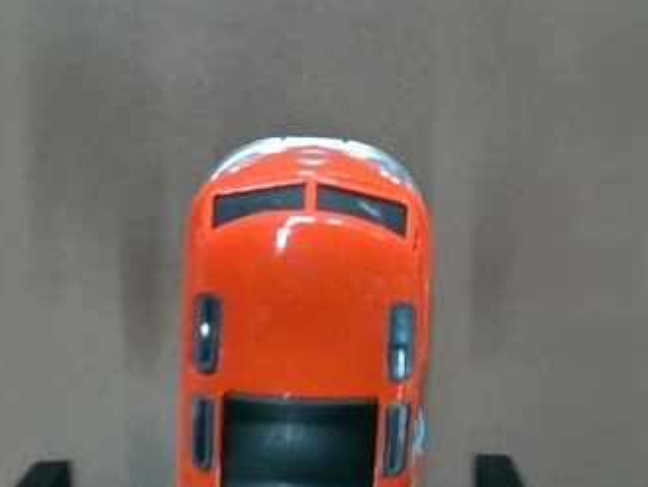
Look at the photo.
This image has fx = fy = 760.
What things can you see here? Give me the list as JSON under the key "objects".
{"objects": ["orange toy vehicle", "brownish-grey surface", "black gripper fingertips"]}
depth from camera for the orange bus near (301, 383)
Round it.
14 centimeters
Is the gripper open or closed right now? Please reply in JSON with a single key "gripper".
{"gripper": "open"}
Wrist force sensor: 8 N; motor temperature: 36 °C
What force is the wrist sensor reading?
The wrist force sensor is reading 8 N.
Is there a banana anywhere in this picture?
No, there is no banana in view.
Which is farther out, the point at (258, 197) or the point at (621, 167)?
the point at (621, 167)
